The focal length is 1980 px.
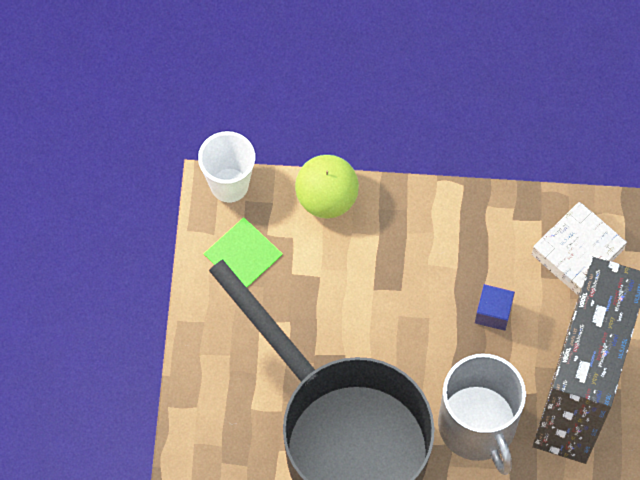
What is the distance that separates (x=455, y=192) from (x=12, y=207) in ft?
3.802

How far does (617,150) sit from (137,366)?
0.902 metres

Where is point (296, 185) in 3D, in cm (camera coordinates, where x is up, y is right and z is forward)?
(6.6, -2.8, 239.0)

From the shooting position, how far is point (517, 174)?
11.127 feet

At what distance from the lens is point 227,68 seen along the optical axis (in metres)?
3.470

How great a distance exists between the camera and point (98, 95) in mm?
3449

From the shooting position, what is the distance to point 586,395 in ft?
6.906

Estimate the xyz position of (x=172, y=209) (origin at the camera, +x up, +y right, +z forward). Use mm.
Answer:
(52, -251, 3366)

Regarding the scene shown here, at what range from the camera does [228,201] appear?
7.962 ft

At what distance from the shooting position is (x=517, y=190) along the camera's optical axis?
7.995ft

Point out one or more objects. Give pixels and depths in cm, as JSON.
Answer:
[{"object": "tile", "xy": [244, 252], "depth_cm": 240.1}, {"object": "mug", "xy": [482, 406], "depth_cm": 232.6}]

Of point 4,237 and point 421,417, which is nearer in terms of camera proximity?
point 421,417

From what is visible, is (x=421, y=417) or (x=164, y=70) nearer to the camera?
(x=421, y=417)

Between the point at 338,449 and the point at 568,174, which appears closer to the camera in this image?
the point at 338,449

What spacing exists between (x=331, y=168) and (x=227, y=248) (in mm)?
161

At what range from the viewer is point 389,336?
2.364 meters

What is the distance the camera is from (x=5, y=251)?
333.7 cm

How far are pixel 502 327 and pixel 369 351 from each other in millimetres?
161
